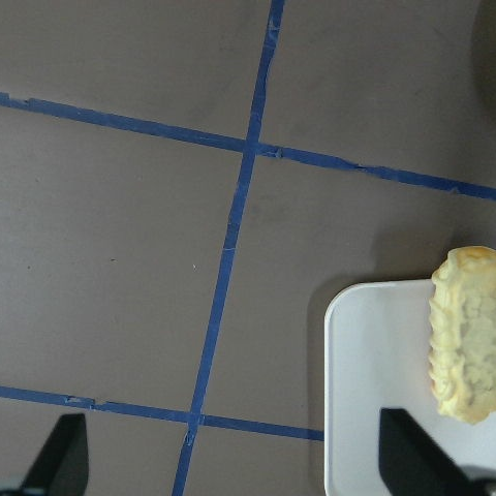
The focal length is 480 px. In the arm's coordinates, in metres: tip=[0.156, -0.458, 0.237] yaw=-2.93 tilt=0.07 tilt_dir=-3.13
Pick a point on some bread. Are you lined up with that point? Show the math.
Bread: pixel (475, 319)
Going straight down, the gripper lands at: (190, 282)
Gap right in the picture ≈ 0.216 m
Gap up in the picture ≈ -0.028 m
Picture right, in the arm's axes = (cos(yaw), sin(yaw)) = (cos(-2.93), sin(-2.93)) = (-0.978, -0.210)
Picture up, in the arm's axes = (-sin(yaw), cos(yaw)) = (0.210, -0.978)
Move = gap right * picture right + gap up * picture up = 0.216 * (-0.978, -0.210) + (-0.028) * (0.210, -0.978) = (-0.217, -0.018) m
Target = tip + move = (0.156, -0.458) + (-0.217, -0.018) = (-0.061, -0.476) m
Distance to move = sqrt((-0.217)^2 + (-0.018)^2) = 0.218 m
Lined up (within 0.02 m)? 0.218 >= 0.02, so no
